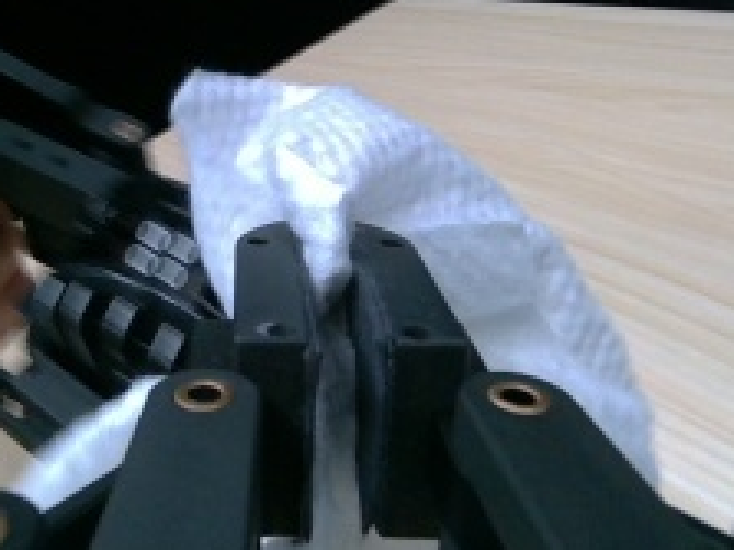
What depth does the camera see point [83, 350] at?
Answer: About 14.0cm.
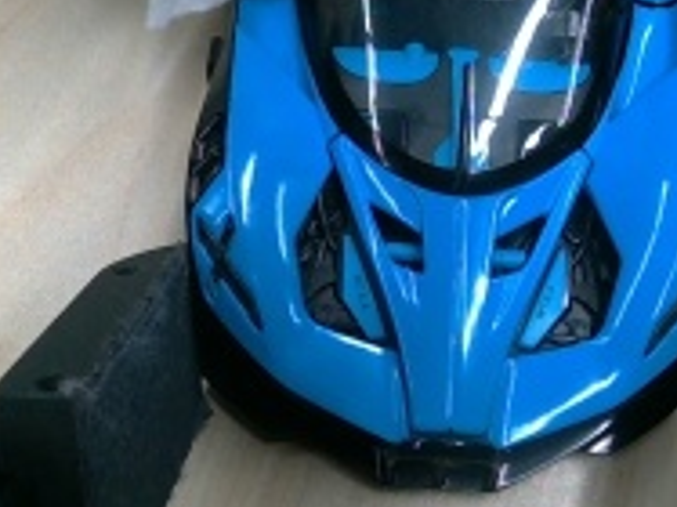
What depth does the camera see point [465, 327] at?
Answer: About 8.3cm.
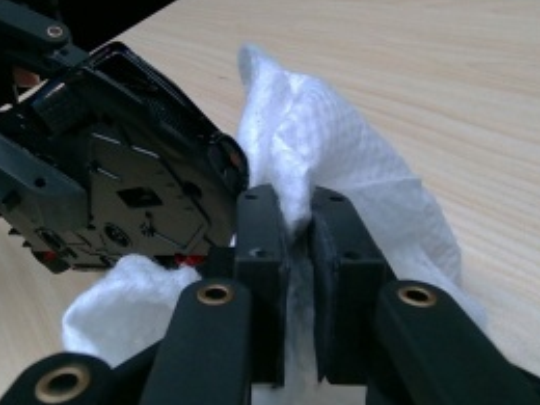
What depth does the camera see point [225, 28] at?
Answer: About 44.2cm.
